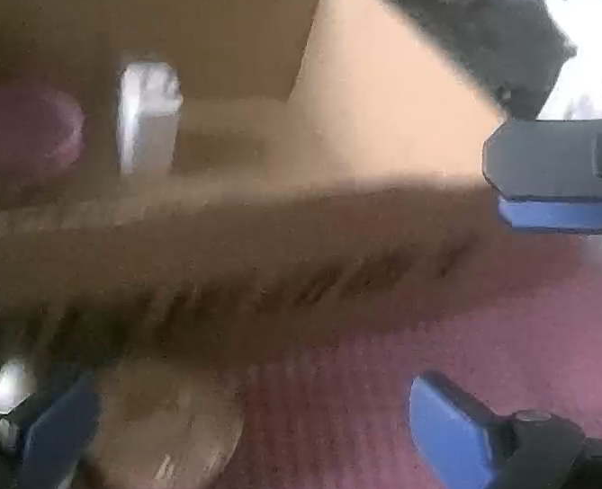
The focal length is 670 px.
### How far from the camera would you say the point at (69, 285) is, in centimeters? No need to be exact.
20

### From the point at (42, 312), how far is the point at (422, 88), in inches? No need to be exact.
9

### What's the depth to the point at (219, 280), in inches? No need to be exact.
9

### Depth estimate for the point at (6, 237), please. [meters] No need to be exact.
0.18

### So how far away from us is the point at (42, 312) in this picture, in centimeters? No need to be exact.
21

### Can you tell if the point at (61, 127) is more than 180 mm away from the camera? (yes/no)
yes

